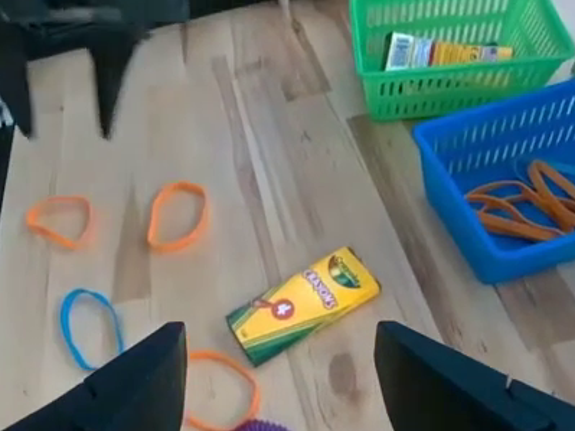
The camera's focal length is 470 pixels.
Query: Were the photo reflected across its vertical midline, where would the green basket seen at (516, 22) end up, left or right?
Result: left
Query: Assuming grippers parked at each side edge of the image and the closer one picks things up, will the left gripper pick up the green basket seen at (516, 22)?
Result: no
